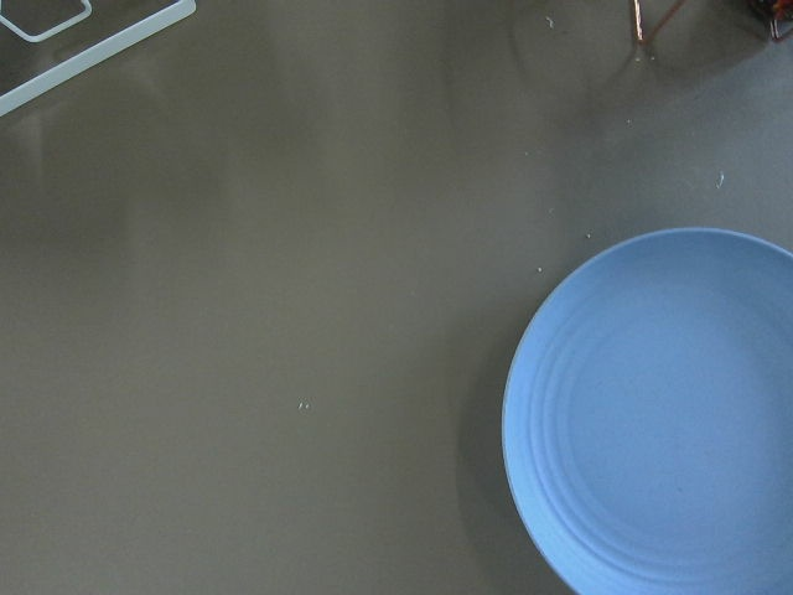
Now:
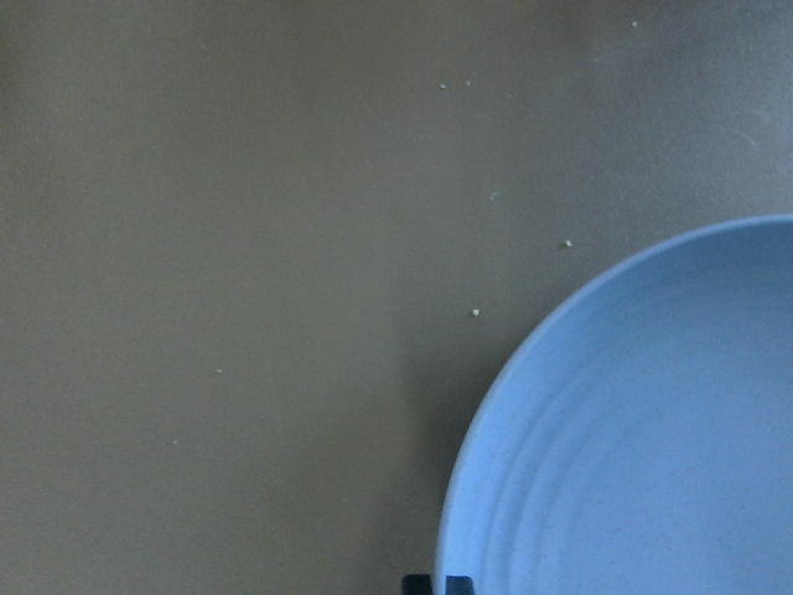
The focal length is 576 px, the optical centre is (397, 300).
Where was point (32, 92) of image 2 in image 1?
[323, 153]
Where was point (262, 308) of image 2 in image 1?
[432, 263]
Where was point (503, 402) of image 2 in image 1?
[552, 310]
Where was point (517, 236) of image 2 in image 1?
[561, 231]
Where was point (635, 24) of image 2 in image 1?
[628, 121]
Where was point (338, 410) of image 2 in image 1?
[469, 315]
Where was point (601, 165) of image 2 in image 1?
[607, 195]
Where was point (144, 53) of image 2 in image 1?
[377, 135]
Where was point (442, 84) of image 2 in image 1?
[526, 152]
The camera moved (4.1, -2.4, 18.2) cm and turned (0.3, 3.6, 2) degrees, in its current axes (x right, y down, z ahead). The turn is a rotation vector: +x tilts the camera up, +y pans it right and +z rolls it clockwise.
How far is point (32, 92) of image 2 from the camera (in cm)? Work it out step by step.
In image 1: (323, 153)
Lens distortion: small
Without the rotation = (323, 153) rotated by (-0.3, -3.6, -2) degrees = (281, 158)
Disparity in x = 281 - 32 = 249 px
Pixels from centre = 281 - 397 = -116 px
Depth = (focal length * move right - pixels from centre * move ahead) / disparity = (576 * 4.1 - (-116) * 18.2) / 249 = (2361.6 - (-2111.2)) / 249 = 4472.8 / 249 = 18.0 cm
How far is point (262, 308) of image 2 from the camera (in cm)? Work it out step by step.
In image 1: (432, 263)
Lens distortion: small
Without the rotation = (432, 263) rotated by (-0.3, -3.6, -2) degrees = (395, 266)
Disparity in x = 395 - 262 = 133 px
Pixels from centre = 395 - 397 = -2 px
Depth = (focal length * move right - pixels from centre * move ahead) / disparity = (576 * 4.1 - (-2) * 18.2) / 133 = (2361.6 - (-36.4)) / 133 = 2398 / 133 = 18.0 cm
